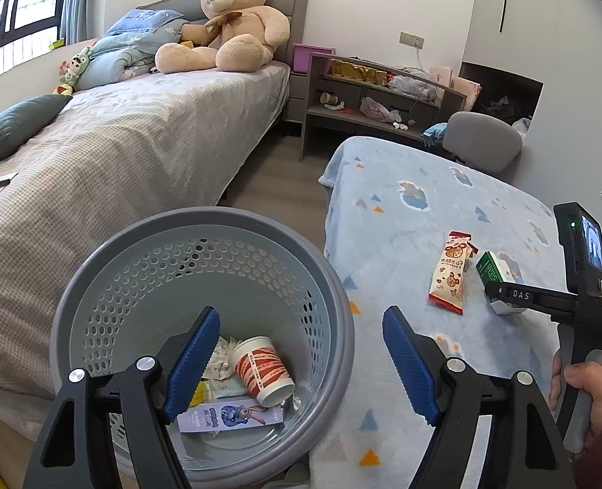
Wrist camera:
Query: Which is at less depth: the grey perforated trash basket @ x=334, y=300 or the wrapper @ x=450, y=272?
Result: grey perforated trash basket
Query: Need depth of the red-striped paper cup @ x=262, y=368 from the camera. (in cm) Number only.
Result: 30.2
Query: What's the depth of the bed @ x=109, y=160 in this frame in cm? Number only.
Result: 35.6
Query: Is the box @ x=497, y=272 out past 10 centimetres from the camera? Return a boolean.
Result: true
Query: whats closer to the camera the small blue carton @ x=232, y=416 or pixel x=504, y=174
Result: small blue carton @ x=232, y=416
